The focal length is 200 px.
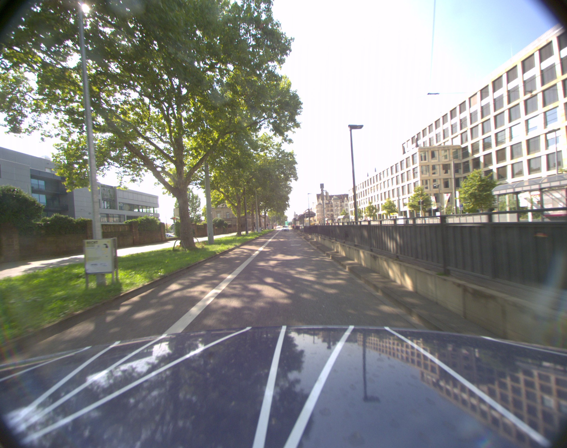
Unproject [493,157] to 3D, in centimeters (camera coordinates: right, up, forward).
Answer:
(4568, 1502, 4350)

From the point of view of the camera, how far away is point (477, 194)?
2853cm

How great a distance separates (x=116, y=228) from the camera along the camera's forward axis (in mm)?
18668

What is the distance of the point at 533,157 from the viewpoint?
36.7m

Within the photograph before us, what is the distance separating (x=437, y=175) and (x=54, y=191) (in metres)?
91.7

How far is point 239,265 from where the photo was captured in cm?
864

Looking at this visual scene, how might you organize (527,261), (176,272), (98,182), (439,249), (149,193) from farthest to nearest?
(149,193) > (98,182) > (176,272) > (439,249) > (527,261)

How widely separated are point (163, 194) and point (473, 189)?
4334 cm

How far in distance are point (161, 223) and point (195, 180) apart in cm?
694

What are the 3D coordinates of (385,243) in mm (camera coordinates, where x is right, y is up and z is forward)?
(2535, -424, 5027)

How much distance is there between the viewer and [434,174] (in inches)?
2033

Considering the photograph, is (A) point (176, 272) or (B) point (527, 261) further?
(A) point (176, 272)

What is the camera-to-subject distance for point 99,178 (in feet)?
53.0

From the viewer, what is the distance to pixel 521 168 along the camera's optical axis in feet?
127

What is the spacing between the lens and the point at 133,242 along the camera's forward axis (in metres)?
20.3

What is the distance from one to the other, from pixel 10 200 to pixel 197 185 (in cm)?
1581

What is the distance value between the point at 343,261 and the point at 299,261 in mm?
1972

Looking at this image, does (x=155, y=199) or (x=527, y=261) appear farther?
(x=155, y=199)

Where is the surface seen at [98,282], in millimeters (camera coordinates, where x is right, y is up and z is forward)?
(-5722, -1717, 6139)

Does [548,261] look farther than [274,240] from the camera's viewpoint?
No

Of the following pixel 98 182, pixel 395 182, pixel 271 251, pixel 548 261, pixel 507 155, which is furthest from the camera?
pixel 395 182

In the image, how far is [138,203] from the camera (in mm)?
68149

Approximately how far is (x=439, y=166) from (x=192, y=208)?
6809 centimetres
